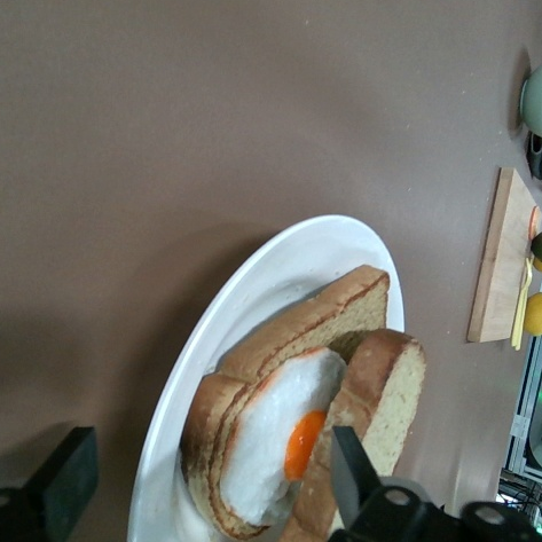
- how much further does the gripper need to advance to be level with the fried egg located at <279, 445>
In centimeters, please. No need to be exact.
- approximately 4 centimetres
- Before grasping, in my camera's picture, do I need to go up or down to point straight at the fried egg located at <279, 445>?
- down
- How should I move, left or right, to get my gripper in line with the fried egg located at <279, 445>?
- right
